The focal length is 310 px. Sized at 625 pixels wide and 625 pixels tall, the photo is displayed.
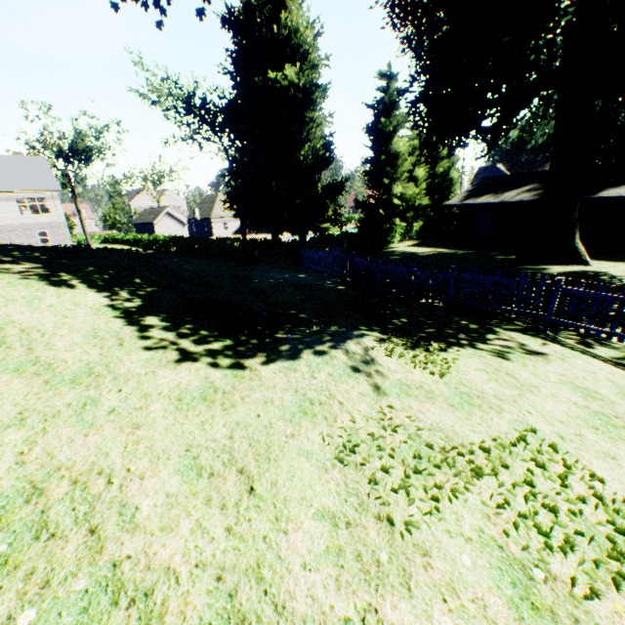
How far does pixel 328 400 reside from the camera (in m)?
4.26

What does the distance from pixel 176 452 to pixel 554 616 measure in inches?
137

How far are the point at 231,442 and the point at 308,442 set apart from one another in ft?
2.83

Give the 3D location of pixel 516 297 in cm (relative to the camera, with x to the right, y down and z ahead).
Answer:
(780, -58, 1198)

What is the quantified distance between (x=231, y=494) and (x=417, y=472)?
1898 mm

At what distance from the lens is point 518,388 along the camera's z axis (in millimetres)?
5109

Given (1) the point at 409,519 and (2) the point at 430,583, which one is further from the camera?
(1) the point at 409,519

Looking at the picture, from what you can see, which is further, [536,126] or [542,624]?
[536,126]

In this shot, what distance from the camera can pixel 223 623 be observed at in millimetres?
2086

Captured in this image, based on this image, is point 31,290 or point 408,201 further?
point 408,201

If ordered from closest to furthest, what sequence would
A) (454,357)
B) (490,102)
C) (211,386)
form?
(211,386)
(454,357)
(490,102)

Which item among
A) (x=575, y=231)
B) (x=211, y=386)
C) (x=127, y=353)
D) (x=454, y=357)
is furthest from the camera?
(x=575, y=231)

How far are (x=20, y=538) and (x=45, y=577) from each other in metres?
0.48

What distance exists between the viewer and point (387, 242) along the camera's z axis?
98.6 feet

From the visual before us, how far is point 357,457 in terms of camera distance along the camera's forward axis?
3463mm

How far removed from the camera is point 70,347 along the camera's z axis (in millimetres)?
5324

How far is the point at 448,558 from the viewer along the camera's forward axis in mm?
2523

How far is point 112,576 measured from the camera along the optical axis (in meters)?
2.26

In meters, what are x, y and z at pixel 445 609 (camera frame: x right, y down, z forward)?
(0.94, 2.10, 2.21)

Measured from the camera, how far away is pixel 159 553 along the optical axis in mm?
2432

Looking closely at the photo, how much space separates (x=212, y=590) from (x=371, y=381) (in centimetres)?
328

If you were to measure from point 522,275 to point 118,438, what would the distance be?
902cm

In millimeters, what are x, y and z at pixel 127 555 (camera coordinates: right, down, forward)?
(-1418, 1860, 2395)
